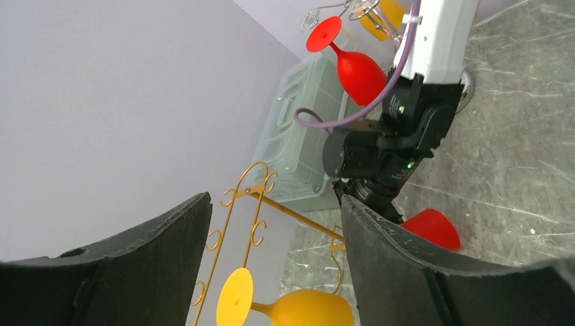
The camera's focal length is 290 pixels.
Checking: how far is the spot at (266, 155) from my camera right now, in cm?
77.3 centimeters or so.

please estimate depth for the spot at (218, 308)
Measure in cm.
Depth: 35.3 centimeters.

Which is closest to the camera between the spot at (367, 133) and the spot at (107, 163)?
The spot at (367, 133) is closer.

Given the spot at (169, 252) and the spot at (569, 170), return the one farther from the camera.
That would be the spot at (569, 170).

